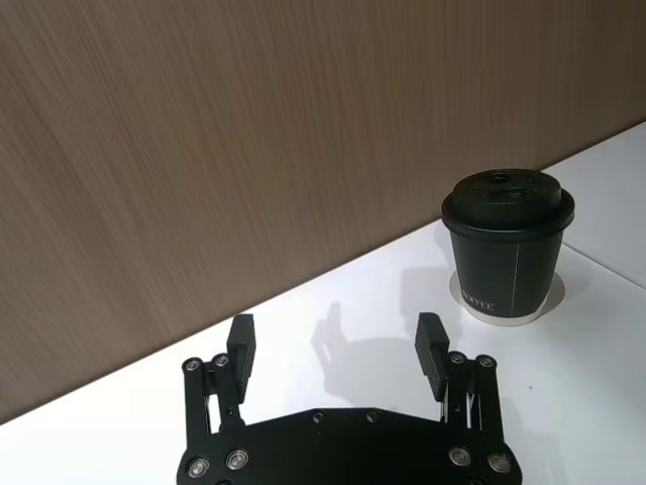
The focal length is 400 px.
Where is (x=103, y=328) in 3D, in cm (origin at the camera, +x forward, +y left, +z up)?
(34.9, 19.3, -7.5)

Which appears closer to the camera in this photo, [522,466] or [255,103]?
[522,466]

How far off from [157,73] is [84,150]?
0.079 metres

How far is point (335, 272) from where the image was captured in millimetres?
430

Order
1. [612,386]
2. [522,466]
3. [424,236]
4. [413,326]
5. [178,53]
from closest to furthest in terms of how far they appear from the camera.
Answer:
[522,466], [612,386], [178,53], [413,326], [424,236]

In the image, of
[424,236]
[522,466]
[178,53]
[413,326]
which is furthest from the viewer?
[424,236]

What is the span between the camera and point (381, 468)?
0.106m

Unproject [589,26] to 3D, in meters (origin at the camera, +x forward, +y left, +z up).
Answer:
(0.479, -0.326, 0.265)

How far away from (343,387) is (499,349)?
0.119 meters

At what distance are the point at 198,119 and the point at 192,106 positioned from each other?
0.011 m

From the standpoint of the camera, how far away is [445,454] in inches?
4.29

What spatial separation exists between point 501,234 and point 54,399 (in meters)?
0.397

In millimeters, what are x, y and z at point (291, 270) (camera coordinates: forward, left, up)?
(418, 32, -27)

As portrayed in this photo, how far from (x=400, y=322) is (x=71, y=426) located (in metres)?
0.282

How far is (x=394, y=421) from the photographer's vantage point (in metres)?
0.119

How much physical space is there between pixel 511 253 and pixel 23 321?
1.232 ft

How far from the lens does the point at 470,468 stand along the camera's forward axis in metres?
0.105

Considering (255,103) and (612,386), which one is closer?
(612,386)

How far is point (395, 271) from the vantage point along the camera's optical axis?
40.8cm

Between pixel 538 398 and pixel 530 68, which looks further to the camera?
pixel 530 68

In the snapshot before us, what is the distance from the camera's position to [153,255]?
0.345m

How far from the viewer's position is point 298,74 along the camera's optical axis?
0.342 meters

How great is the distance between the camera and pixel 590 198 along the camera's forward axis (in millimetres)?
452
